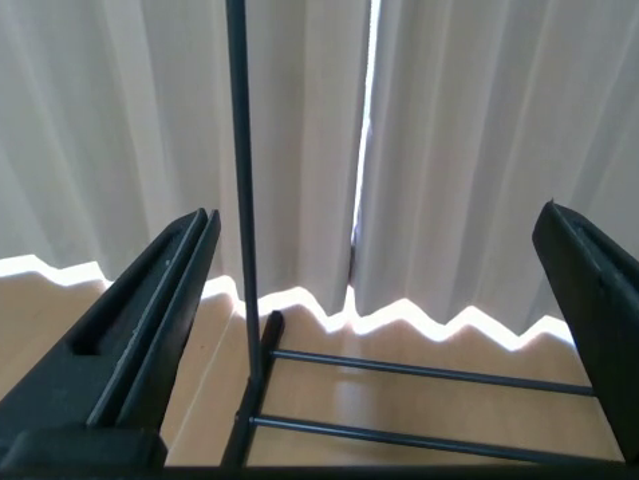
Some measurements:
Between pixel (402,28) and pixel (10,78), the more distant from the lens is pixel (10,78).
The distance between the lens and pixel (290,370) is 94 cm.
Taking depth into account, pixel (10,78) and pixel (89,217) are 32 cm apart.
Pixel (402,28) and pixel (290,370) are 70 cm apart.
Straight-line distance, pixel (434,329) to pixel (361,358): 21 cm.
In camera coordinates, pixel (361,358) has a depth of 96 cm.
Pixel (236,301) sits 109 cm from the camera.
